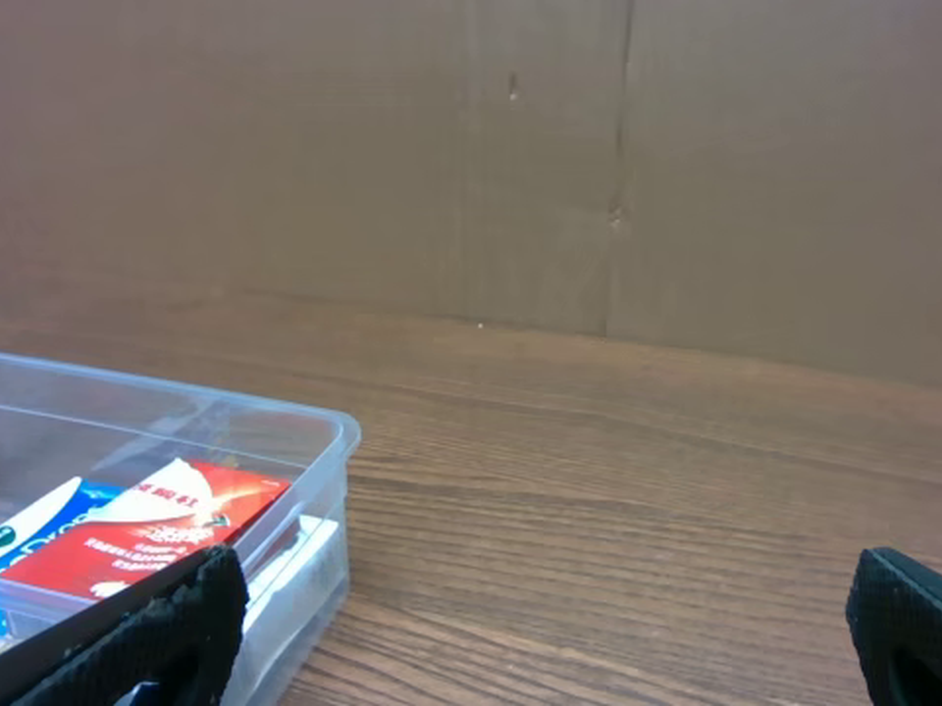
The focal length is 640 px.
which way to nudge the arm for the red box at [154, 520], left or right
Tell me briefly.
Hmm, left.
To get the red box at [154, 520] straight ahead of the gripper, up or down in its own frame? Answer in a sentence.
Move down.
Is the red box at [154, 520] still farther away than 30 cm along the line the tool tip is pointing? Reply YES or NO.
NO
